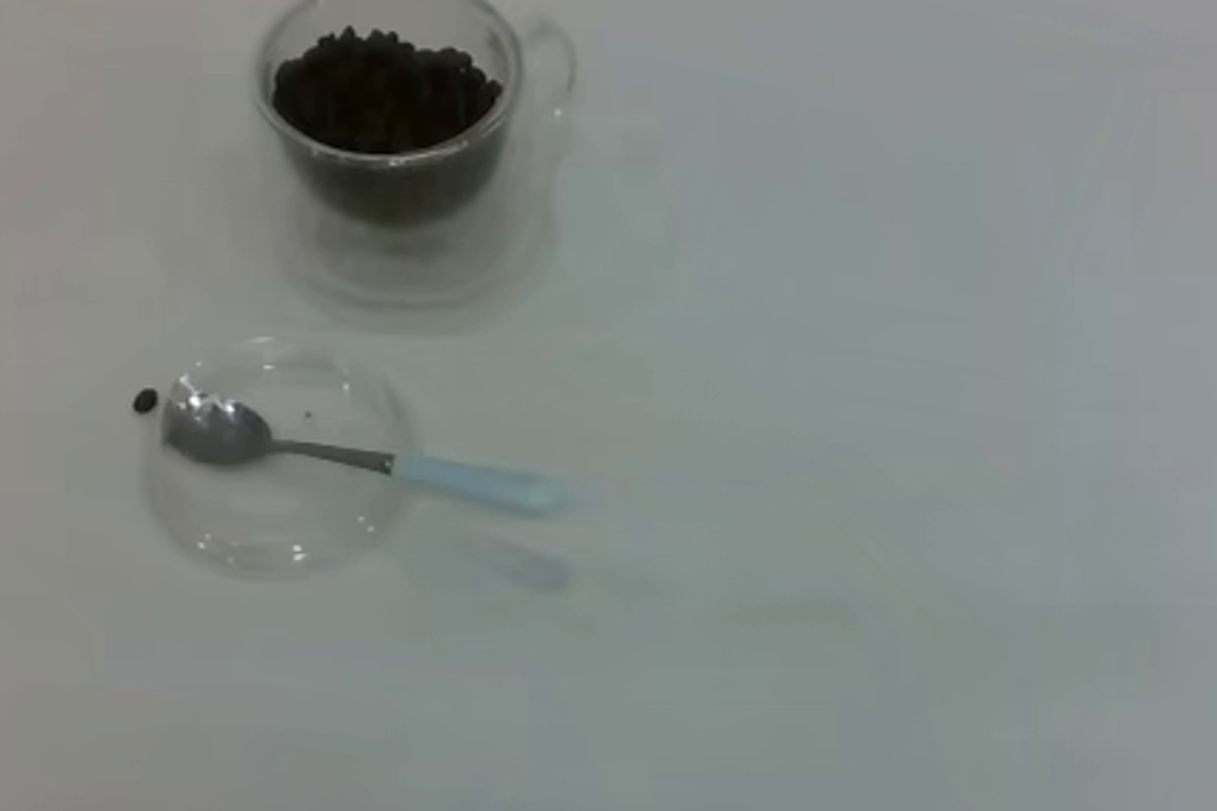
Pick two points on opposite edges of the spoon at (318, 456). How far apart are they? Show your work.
True size ≈ 12.7 cm
Edge pixels: (165, 418), (547, 513)
Size in the image = √((547 - 165)² + (513 - 418)²) = 394 px
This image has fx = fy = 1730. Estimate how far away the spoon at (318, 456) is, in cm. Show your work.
Distance = focal length · true size / size in the image = 1730 · 12.7 / 394 = 55.8 cm
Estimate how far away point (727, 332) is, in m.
0.606
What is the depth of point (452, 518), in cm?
56.0
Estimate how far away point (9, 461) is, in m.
0.565
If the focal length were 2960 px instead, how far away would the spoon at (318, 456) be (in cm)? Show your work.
Distance = focal length · true size / size in the image = 2960 · 12.7 / 394 = 95.4 cm
